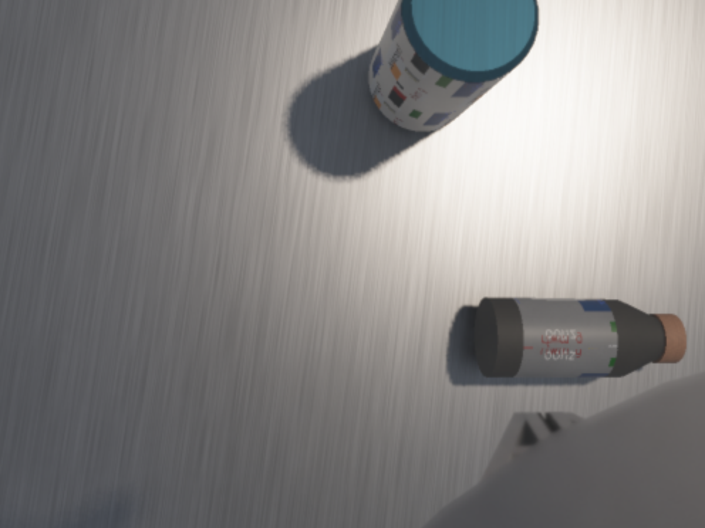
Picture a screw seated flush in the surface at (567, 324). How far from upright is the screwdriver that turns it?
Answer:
Around 24°.
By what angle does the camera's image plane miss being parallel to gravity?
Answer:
Around 84°.
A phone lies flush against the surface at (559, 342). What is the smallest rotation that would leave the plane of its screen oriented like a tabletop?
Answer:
Around 2°.
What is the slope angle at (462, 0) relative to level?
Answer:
Around 0°.
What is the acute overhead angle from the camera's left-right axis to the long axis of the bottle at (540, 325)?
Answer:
Around 1°.
